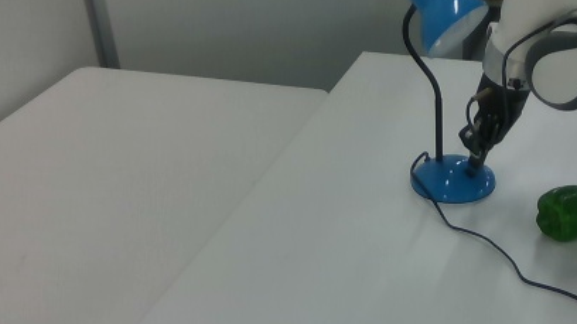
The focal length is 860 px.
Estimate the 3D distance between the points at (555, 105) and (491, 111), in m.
0.17
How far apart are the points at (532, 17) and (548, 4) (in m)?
0.03
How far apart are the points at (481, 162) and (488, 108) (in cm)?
12.6
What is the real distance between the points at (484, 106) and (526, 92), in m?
0.06
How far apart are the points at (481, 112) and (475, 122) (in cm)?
1.9
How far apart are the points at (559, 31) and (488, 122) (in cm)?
22.5
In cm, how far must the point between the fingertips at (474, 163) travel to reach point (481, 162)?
1.9
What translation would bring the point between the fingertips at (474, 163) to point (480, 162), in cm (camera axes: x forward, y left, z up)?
-2.1, -0.6, -0.1
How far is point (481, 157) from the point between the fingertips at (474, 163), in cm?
2.9
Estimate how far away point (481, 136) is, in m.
1.32
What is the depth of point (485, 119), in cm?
127.1
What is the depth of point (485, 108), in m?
1.26
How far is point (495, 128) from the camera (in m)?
1.29
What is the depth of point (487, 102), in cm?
125.3
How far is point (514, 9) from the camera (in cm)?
113.6
